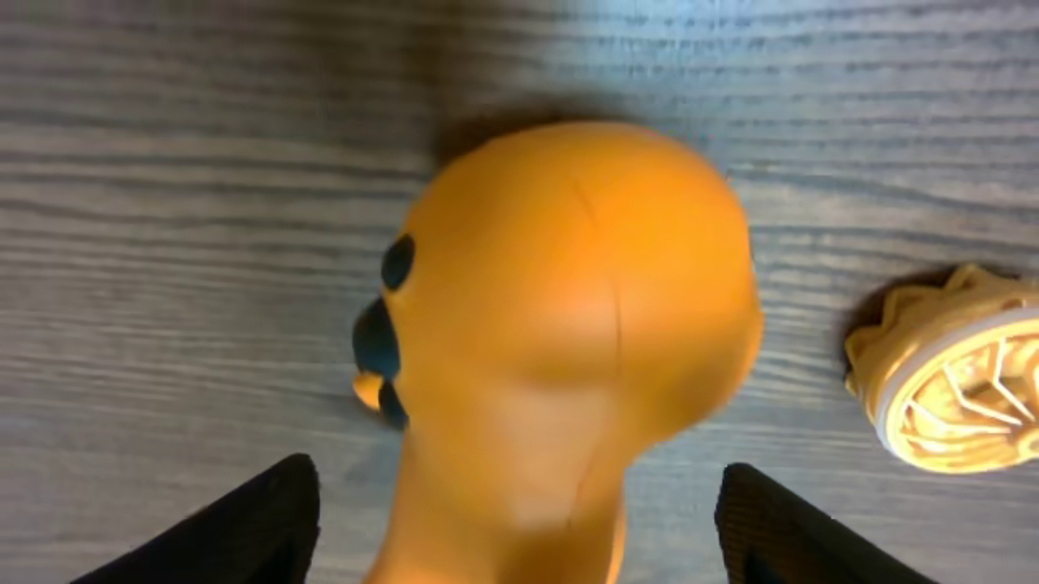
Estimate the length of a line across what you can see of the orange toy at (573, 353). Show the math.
Physical size ≈ 6.5 cm
Endpoints: (356, 353), (754, 353)
Size in the image = 754 − 356 = 398 px
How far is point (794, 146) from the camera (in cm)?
11.8
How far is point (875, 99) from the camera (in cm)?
11.2
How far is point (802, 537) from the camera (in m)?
0.068
